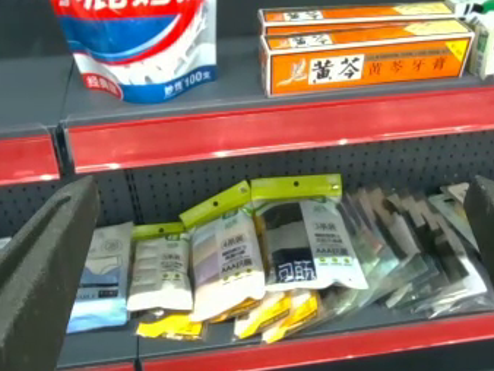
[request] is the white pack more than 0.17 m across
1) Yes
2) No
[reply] 2)
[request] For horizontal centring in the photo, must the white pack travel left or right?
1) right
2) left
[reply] 1)
